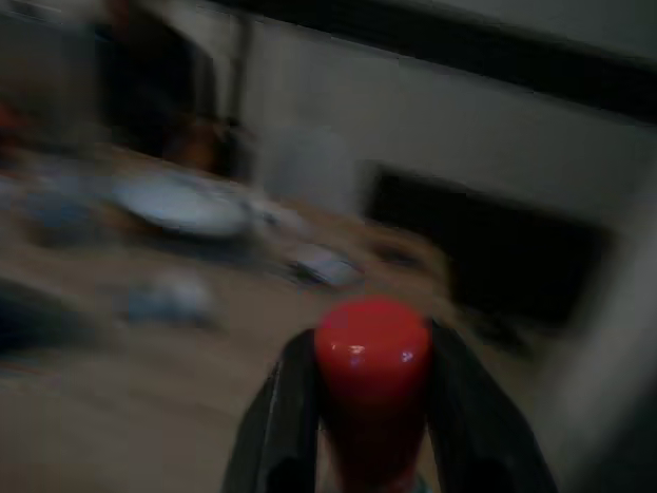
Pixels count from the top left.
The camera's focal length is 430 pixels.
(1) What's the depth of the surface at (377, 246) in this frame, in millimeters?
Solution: 758
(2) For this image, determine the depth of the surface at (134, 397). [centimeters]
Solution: 33.9
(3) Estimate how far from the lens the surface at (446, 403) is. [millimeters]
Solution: 78
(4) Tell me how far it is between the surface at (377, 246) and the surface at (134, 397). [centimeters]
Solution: 49.7
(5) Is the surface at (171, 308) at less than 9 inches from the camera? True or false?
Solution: false
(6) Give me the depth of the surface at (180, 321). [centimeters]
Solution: 43.7
